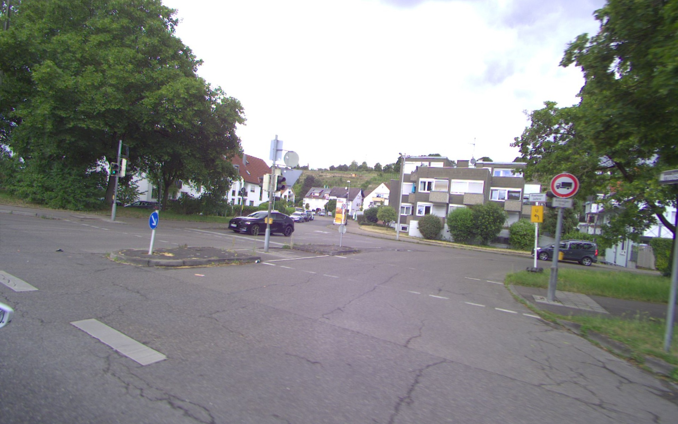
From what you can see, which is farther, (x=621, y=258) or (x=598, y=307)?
(x=621, y=258)

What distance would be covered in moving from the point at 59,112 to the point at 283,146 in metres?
10.7

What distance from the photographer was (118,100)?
1643 cm

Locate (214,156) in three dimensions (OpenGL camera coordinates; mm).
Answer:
(-7897, 3922, -21902)

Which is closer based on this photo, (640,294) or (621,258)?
(640,294)

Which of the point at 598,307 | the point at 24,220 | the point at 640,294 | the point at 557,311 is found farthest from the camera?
the point at 24,220

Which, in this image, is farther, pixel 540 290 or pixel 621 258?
pixel 621 258

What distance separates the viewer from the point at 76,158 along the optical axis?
21494mm

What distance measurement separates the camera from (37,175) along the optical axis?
1826cm

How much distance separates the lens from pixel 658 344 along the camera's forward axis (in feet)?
18.0

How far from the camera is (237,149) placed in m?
27.8

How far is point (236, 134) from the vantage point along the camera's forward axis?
68.6 feet

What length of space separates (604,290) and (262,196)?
2457 inches

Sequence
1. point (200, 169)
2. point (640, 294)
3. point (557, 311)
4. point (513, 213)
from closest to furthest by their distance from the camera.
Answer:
point (557, 311) < point (640, 294) < point (200, 169) < point (513, 213)

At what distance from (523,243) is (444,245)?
8066 millimetres

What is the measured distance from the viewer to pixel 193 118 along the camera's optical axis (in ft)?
59.0

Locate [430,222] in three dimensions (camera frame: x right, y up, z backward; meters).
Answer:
(9.68, -0.13, -37.37)

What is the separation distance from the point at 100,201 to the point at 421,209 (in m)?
33.8

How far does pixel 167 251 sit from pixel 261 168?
66.5 metres

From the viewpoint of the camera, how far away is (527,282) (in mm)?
10942

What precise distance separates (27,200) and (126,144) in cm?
545

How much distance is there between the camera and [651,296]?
33.1 ft

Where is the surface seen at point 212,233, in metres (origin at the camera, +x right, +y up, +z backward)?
(-6.75, -0.59, -18.36)
